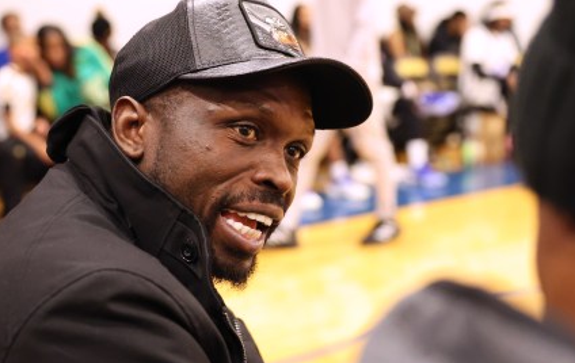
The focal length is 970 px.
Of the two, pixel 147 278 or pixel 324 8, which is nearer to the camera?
pixel 147 278

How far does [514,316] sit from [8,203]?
5649mm

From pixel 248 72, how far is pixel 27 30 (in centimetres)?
656

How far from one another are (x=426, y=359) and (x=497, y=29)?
393 inches

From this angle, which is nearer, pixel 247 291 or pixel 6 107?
pixel 247 291

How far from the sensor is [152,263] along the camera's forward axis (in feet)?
4.57

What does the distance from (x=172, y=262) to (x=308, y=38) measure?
7.15m

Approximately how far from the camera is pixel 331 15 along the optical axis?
5.92 m

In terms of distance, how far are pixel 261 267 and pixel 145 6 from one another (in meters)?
4.07

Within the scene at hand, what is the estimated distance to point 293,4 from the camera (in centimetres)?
978

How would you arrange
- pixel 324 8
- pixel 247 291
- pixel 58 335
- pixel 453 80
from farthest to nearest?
pixel 453 80
pixel 324 8
pixel 247 291
pixel 58 335

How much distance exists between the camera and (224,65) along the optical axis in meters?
1.75

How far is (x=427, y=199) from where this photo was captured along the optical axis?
25.2ft

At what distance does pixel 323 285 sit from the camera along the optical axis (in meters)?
5.06

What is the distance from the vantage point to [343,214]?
7.03m

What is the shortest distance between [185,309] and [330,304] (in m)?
3.41

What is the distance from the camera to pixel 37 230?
144cm

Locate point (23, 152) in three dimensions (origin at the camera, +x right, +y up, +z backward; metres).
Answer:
(-1.63, 0.18, -6.03)

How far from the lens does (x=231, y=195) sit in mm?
1876

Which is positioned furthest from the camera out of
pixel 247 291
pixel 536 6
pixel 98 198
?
pixel 536 6

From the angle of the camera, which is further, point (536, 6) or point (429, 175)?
point (536, 6)

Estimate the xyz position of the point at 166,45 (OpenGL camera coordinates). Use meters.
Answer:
(-0.22, 0.25, -1.76)

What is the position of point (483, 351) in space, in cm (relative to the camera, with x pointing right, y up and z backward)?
(11, -9, -53)
